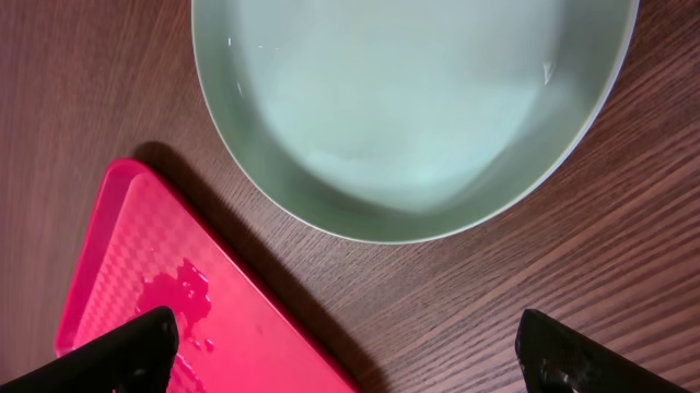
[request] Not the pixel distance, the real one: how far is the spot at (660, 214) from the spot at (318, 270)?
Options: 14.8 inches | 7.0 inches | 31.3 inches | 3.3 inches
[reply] 7.0 inches
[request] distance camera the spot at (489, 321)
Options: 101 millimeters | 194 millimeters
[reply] 194 millimeters
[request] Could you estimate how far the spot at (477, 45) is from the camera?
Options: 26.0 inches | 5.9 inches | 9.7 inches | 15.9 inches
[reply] 5.9 inches
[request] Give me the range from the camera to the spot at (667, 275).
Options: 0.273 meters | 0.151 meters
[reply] 0.151 meters
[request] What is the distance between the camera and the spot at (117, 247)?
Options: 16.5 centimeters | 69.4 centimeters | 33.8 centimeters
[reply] 33.8 centimeters
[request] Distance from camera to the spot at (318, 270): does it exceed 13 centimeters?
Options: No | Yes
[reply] Yes
